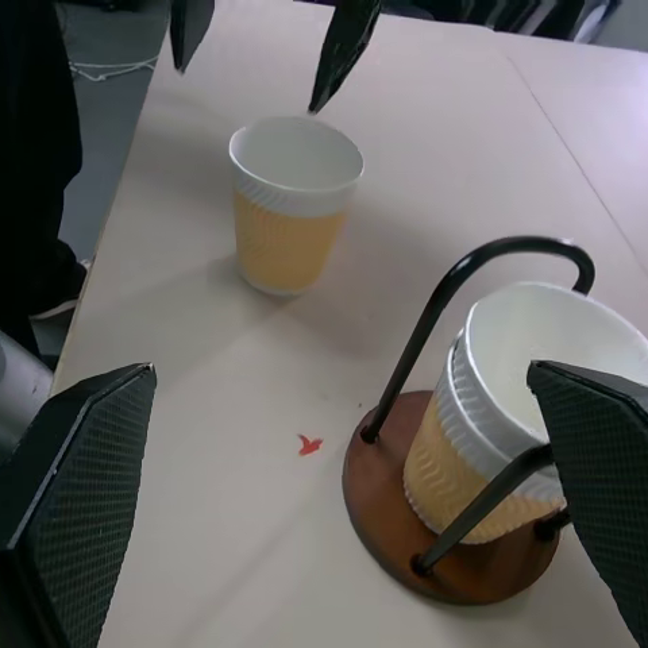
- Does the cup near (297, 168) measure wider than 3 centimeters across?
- Yes
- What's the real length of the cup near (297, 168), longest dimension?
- 10.0 centimeters
